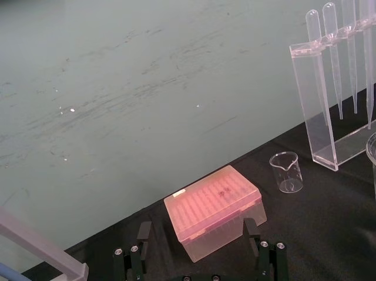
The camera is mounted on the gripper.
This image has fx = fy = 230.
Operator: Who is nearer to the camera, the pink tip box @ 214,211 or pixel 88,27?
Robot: The pink tip box @ 214,211.
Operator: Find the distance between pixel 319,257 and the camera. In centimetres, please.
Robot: Around 22.9 centimetres.
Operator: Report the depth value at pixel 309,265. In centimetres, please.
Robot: Around 22.6 centimetres.
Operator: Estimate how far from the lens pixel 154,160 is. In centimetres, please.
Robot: Around 67.2 centimetres.
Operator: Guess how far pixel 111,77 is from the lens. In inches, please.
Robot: Around 22.5 inches.
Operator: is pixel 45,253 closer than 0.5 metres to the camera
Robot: Yep.
